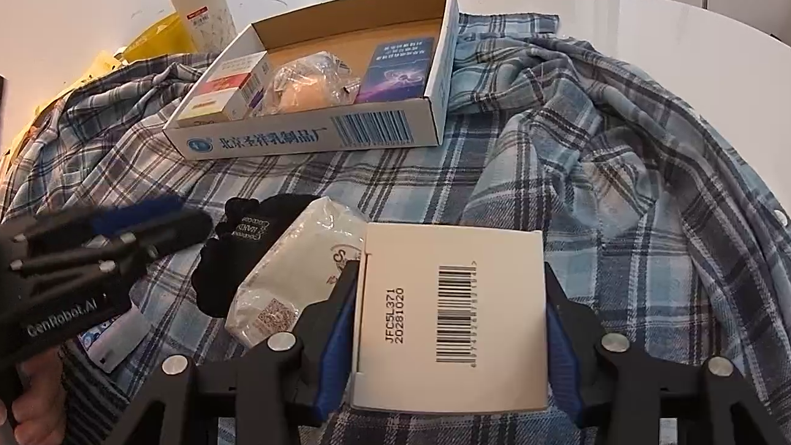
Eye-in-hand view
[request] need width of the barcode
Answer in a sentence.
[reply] The real width of the barcode is roughly 10 millimetres.
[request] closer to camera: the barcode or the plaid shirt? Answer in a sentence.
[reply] Between the barcode and the plaid shirt, the lens is nearest to the barcode.
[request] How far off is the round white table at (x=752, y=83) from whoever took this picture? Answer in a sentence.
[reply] The round white table appears at a camera distance of 250 millimetres.
